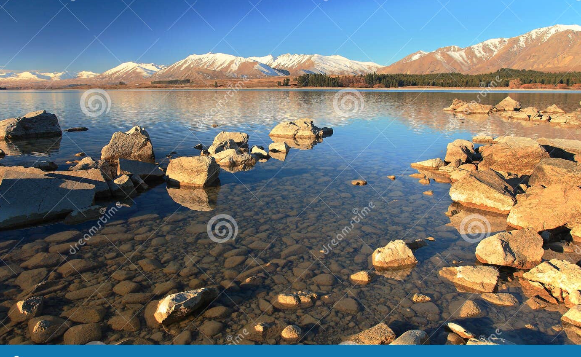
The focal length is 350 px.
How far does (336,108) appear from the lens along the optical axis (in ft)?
197

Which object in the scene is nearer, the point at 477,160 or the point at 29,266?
the point at 29,266

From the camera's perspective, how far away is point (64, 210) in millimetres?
11992

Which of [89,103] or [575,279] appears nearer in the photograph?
[575,279]

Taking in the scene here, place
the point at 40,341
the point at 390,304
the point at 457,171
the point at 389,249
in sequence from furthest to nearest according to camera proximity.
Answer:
1. the point at 457,171
2. the point at 389,249
3. the point at 390,304
4. the point at 40,341

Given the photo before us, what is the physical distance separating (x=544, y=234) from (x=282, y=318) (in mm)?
8694

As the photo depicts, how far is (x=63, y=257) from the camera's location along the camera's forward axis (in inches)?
373

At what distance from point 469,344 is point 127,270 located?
25.7 feet

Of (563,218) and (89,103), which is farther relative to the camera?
(89,103)

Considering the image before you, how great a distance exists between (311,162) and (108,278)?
14.4 metres

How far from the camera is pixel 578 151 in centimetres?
1803

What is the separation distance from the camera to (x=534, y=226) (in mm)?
11181

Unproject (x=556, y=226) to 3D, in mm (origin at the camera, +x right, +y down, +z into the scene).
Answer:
(8284, 1509, 10946)

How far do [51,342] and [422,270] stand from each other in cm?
824

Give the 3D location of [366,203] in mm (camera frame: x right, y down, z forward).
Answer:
(3035, 1012, 13960)

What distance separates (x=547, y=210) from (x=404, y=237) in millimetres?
4713

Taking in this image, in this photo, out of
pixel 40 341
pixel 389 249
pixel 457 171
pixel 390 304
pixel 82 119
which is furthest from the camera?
pixel 82 119

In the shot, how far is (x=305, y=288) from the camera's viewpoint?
326 inches

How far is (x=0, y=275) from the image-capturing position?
852 centimetres

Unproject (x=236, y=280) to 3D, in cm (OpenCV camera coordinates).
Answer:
(-133, 252, 856)

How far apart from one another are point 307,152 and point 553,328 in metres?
18.8

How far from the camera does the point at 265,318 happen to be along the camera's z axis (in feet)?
23.4

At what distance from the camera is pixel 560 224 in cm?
1094
